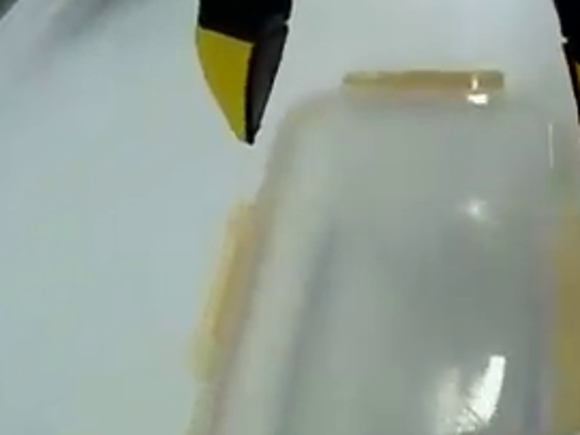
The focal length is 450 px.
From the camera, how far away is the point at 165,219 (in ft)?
0.92

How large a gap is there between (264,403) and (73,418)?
0.13 metres

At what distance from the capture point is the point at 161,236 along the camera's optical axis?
273 millimetres

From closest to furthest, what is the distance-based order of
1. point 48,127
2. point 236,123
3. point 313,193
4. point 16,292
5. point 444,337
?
point 236,123 < point 444,337 < point 313,193 < point 16,292 < point 48,127

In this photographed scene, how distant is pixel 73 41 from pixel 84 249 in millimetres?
372

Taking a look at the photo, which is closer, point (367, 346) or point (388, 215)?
point (367, 346)

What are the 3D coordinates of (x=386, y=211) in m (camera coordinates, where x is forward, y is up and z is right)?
(0.223, 0.003, 0.048)

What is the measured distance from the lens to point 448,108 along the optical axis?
0.24m

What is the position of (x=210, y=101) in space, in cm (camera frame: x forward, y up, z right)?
(32.3, 8.4, -6.0)

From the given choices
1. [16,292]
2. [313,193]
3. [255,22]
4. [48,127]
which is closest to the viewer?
[255,22]

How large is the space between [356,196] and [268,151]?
0.07m

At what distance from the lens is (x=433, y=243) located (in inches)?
8.08

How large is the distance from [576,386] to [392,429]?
0.260ft

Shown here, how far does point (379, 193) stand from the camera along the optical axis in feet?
0.75

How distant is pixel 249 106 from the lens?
0.15 m

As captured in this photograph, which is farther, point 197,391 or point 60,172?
point 60,172

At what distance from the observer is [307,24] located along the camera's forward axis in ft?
1.10

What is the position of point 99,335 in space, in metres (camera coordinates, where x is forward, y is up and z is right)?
(0.255, -0.068, -0.120)

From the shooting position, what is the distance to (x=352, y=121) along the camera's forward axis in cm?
26.3

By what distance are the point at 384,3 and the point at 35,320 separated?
13.69 inches

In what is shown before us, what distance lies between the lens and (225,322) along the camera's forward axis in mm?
226

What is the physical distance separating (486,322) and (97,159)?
1.015 ft

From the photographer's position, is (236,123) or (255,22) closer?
(255,22)
